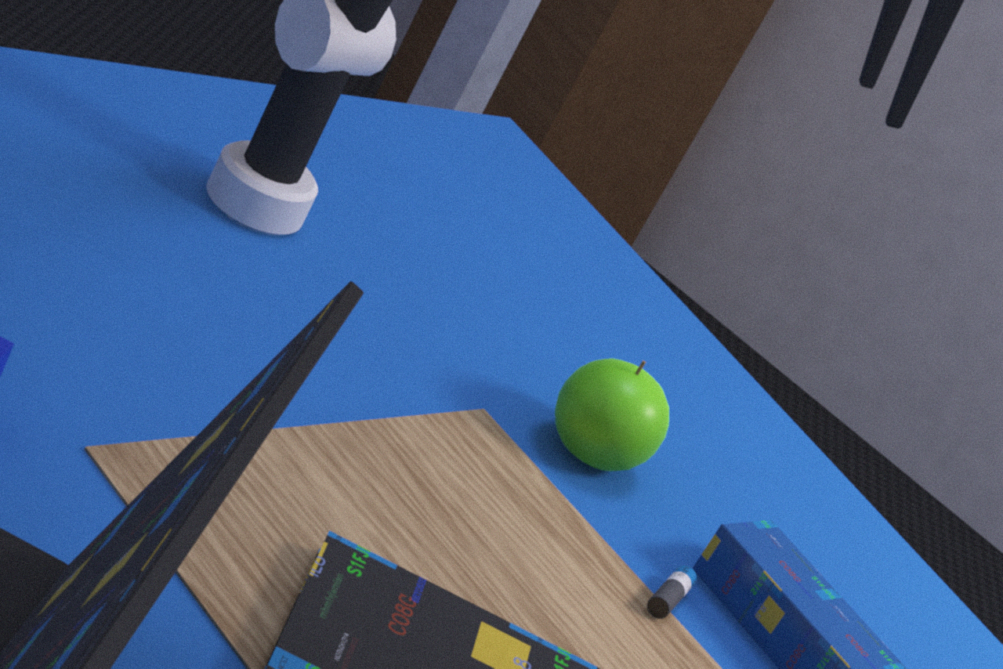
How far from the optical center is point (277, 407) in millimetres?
747

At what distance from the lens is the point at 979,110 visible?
11.641 ft

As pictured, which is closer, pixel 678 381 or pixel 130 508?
pixel 130 508

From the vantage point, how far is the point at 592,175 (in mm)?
3664

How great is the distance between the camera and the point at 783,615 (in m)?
1.178

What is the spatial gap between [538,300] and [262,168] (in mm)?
240

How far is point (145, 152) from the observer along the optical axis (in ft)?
4.433

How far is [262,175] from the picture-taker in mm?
1322

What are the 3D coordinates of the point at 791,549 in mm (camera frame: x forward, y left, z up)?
(1226, -181, -134)

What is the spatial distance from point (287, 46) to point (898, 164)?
253.1cm

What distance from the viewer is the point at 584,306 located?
147.0cm

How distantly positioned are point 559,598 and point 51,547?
1.004ft

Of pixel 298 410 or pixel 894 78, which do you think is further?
pixel 894 78

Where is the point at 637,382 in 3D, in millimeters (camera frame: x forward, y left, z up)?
(1250, -86, -31)

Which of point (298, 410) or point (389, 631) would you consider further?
point (298, 410)

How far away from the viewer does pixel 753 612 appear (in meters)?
1.194

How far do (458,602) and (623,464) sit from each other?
0.753 ft
